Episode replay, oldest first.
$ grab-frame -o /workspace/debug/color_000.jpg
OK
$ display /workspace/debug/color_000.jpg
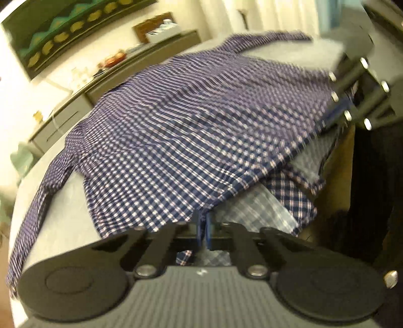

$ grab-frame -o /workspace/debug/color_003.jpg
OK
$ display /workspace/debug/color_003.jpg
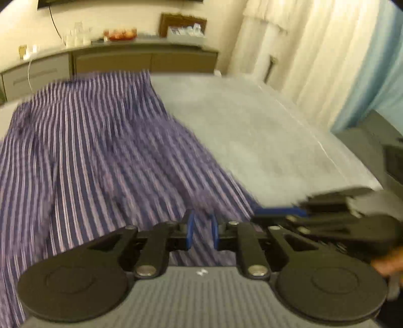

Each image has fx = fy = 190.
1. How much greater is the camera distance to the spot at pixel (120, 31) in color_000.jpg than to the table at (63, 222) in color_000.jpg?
1.04m
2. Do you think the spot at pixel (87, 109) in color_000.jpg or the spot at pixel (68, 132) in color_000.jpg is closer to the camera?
The spot at pixel (68, 132) in color_000.jpg
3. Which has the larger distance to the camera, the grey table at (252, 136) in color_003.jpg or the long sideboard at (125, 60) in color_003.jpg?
The long sideboard
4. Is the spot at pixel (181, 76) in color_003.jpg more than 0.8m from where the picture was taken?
No
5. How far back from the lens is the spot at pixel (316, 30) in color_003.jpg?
1.05m
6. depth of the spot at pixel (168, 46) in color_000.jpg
1.40m
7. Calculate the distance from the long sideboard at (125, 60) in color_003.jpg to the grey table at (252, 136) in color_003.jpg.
1.20m
